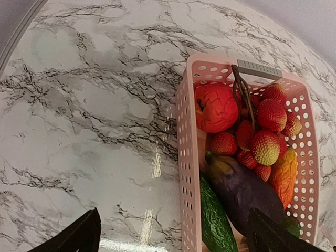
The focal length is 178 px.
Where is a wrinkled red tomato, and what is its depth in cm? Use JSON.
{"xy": [216, 107], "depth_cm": 19.5}
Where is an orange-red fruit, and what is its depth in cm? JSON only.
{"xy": [283, 176], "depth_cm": 22.2}
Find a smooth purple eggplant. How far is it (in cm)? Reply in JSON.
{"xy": [244, 191], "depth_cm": 18.4}
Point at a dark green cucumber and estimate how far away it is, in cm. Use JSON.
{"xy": [215, 226], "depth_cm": 18.9}
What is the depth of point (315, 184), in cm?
20.0
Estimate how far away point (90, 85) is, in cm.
22.6
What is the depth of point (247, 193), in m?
0.18
